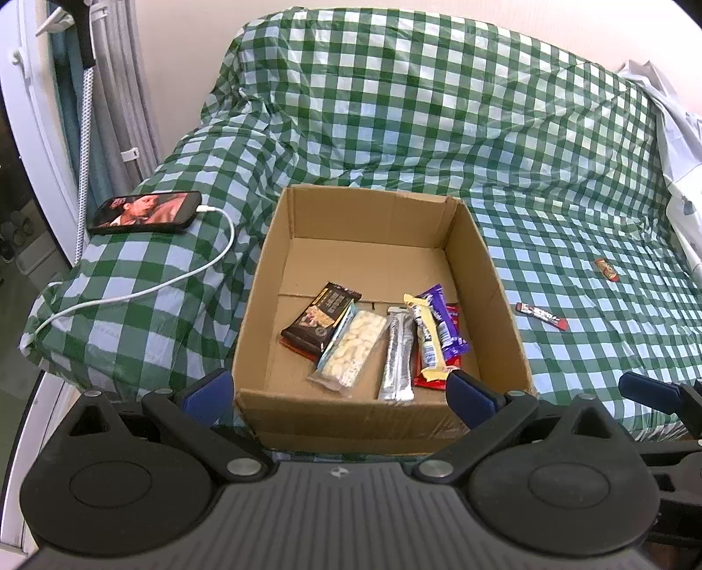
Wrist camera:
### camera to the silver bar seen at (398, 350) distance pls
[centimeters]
39.3 centimeters

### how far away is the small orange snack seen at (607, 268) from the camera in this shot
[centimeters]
56.7 centimeters

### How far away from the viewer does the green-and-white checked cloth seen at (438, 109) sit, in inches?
25.3 inches

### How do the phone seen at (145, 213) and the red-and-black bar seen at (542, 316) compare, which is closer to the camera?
the phone

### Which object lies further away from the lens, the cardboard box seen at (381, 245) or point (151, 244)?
the cardboard box seen at (381, 245)

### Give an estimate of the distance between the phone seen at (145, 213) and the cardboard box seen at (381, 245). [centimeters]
37.6 centimeters

